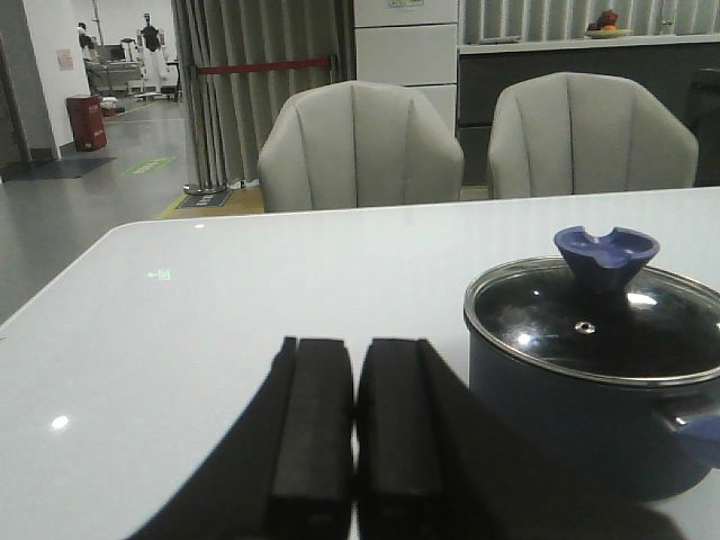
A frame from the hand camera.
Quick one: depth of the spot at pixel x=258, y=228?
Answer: 83.0 centimeters
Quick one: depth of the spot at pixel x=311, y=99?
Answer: 134.2 centimeters
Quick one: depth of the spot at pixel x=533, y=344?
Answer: 33.4 centimeters
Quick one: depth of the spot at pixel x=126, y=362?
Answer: 49.9 centimeters
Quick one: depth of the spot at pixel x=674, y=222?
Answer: 78.1 centimeters
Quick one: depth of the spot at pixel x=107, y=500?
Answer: 34.9 centimeters
